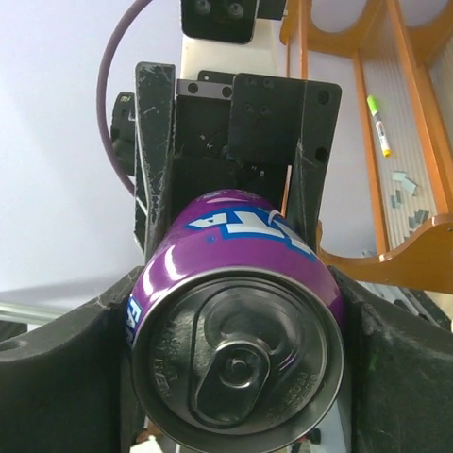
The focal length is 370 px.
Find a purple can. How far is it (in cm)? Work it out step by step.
Pixel: (236, 313)
Edges: (126, 321), (343, 321)
Apparent span = 343 - 126 = 217 px
True span ~ 5.2 cm
Distance from the camera = focal length * true span / apparent span = 370 * 5.2 / 217 = 8.9 cm
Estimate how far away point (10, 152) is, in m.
0.750
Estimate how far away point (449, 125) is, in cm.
63.0
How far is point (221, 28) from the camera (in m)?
0.211
